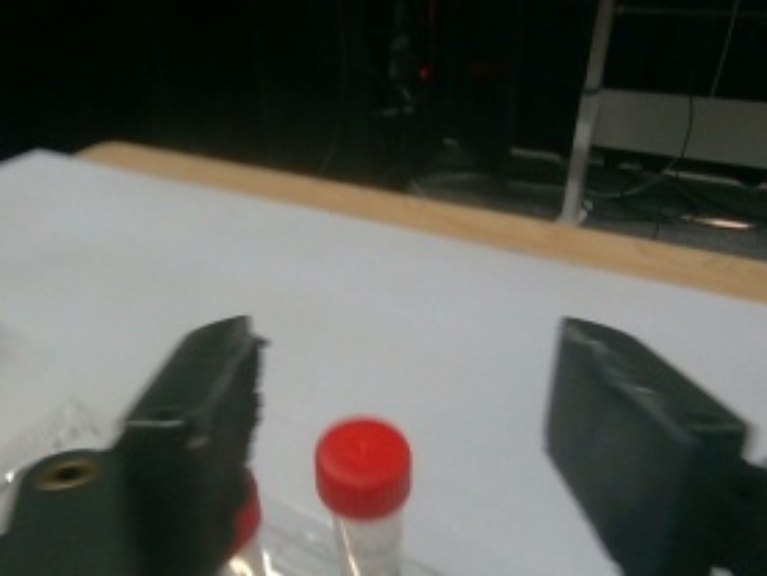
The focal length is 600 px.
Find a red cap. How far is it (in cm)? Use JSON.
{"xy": [361, 452], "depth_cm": 12.9}
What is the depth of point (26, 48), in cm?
128.3
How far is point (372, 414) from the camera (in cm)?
31.7
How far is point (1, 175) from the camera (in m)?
0.634
